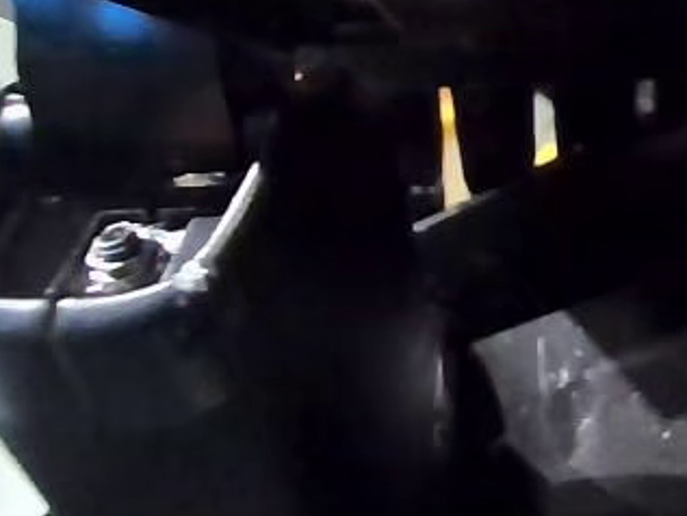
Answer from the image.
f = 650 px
[request] Does the surface at column 681, row 144 fall at a range of less than 5.6 centimeters from the camera?
[1] No
[2] Yes
[reply] 1
[request] Does the surface at column 284, row 376 fall at a range of less than 4 centimeters from the camera?
[1] Yes
[2] No
[reply] 2
[request] Does the surface at column 271, row 72 fall at a range of less than 8 centimeters from the camera?
[1] Yes
[2] No
[reply] 1
